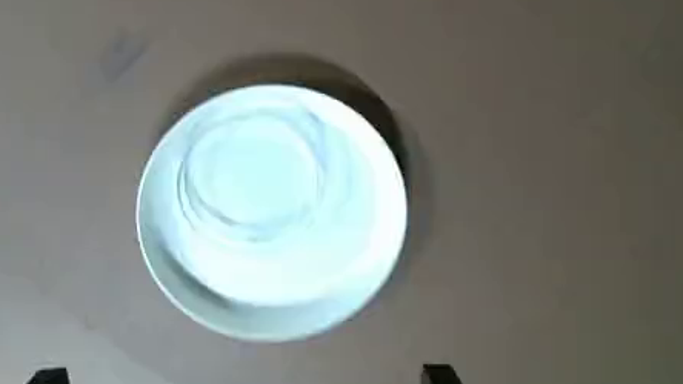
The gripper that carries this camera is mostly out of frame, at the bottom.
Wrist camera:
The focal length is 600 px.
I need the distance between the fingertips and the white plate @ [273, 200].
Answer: Approximately 27.5 cm.
